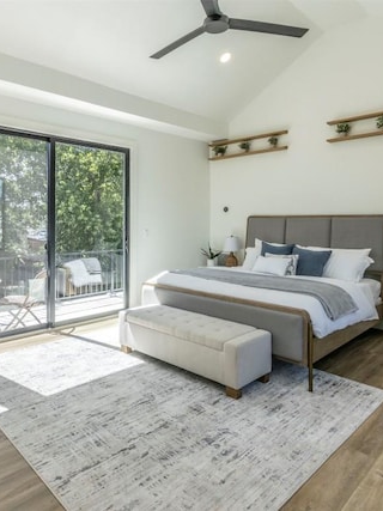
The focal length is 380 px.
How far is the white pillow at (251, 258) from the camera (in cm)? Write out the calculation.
Opposite edges: (253, 247), (249, 270)
True size ≈ 32.1 cm
Size in pixels = sqrt((253 - 249)^2 + (270 - 247)^2) = 23 px
Depth = focal length * true size / size in pixels = 380 * 32.1 / 23 = 530.3 cm
